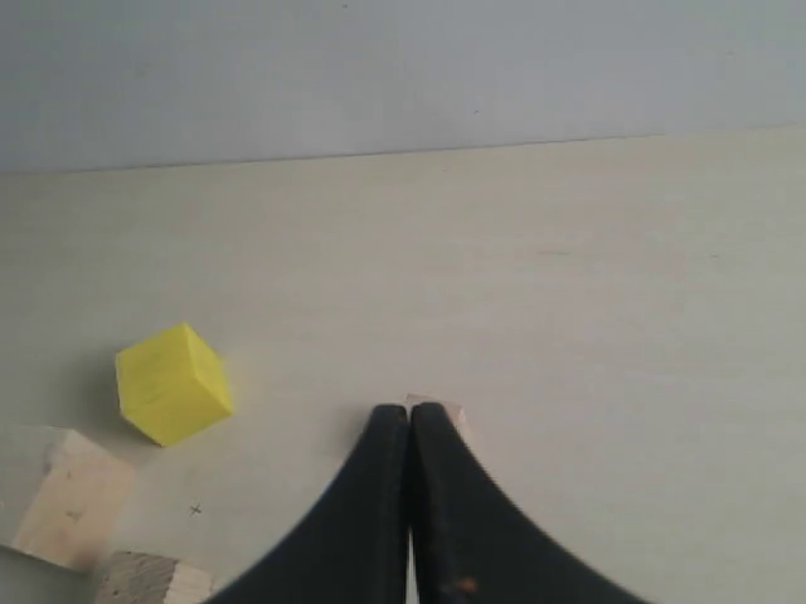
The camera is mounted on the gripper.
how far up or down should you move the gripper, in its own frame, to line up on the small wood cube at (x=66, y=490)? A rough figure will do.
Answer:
21 cm down.
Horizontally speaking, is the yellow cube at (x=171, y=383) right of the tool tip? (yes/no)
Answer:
No.
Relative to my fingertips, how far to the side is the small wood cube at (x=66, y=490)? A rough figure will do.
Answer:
22 cm to the left.
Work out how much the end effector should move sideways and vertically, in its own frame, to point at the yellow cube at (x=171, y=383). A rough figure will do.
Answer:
16 cm to the left, then 16 cm down.
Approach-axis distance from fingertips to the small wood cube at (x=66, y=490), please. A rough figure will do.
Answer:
Around 25 cm.
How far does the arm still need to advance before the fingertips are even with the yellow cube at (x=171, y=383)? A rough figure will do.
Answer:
Around 30 cm.
